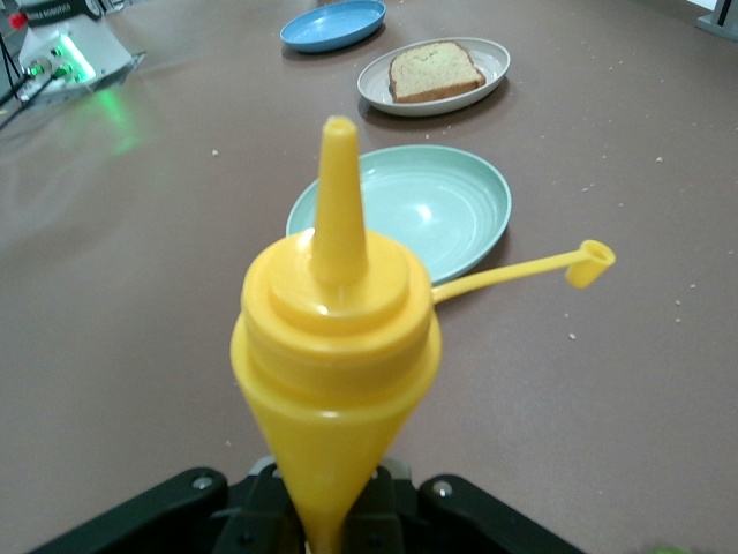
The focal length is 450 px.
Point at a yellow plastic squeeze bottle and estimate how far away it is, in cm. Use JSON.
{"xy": [337, 341], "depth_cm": 8.4}
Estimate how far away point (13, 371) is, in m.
0.386
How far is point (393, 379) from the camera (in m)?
0.093
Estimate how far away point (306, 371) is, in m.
0.083
